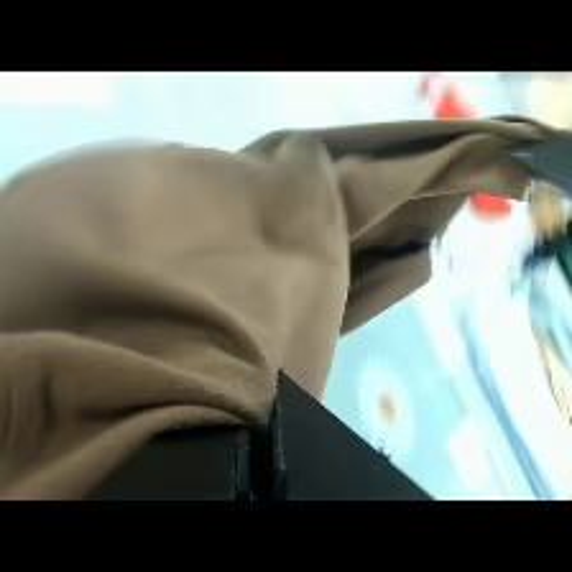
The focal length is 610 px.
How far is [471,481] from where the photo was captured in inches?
32.85

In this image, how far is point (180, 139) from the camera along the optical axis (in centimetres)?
68.9

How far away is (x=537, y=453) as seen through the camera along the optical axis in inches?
39.21

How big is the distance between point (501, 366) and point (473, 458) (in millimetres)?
224

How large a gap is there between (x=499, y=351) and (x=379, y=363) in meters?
0.354

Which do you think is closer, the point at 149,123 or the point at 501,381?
the point at 149,123

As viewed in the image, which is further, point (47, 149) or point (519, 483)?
point (519, 483)

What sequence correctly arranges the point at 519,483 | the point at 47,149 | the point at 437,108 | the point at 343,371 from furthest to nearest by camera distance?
the point at 437,108 → the point at 519,483 → the point at 343,371 → the point at 47,149

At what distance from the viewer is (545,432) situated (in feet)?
3.413

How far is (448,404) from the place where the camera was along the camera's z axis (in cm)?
86.8

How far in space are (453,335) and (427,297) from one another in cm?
7.4

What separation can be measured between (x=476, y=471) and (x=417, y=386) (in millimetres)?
151

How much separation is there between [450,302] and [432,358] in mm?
139

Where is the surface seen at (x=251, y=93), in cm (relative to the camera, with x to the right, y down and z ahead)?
(-2.0, -27.4, 82.6)

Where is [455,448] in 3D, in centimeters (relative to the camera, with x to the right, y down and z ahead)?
(25.9, 20.8, 83.8)

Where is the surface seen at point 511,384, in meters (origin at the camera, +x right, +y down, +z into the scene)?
(0.411, 0.148, 1.027)

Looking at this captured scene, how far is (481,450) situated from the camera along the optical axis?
0.881 m

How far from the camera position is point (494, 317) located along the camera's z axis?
1.068m

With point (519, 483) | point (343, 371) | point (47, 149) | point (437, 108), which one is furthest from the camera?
point (437, 108)

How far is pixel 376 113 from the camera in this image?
3.482 feet

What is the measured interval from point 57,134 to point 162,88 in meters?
0.172

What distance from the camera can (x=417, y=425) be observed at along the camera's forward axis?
2.608 ft
